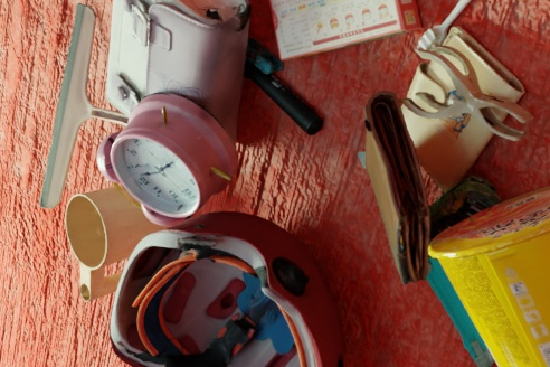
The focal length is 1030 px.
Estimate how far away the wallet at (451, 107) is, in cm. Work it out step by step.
Opposite edges: (422, 168), (519, 80)
Real size ≈ 10.5 cm
Apparent size = √((519 - 422)² + (168 - 80)²) = 131 px
Depth = focal length × real size / apparent size = 1030 × 10.5 / 131 = 82.6 cm
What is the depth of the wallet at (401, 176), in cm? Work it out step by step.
Opposite edges: (371, 97), (425, 276)
Real size ≈ 14.5 cm
Apparent size = √((425 - 371)² + (276 - 97)²) = 187 px
Depth = focal length × real size / apparent size = 1030 × 14.5 / 187 = 79.9 cm
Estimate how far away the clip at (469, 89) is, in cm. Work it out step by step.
Opposite edges: (402, 99), (522, 137)
Real size ≈ 9.7 cm
Apparent size = √((522 - 402)² + (137 - 99)²) = 126 px
Depth = focal length × real size / apparent size = 1030 × 9.7 / 126 = 79.3 cm
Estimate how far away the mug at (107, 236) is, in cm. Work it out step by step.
Opposite edges: (143, 213), (79, 295)
Real size ≈ 11.5 cm
Apparent size = √((143 - 79)² + (295 - 213)²) = 104 px
Depth = focal length × real size / apparent size = 1030 × 11.5 / 104 = 113.9 cm
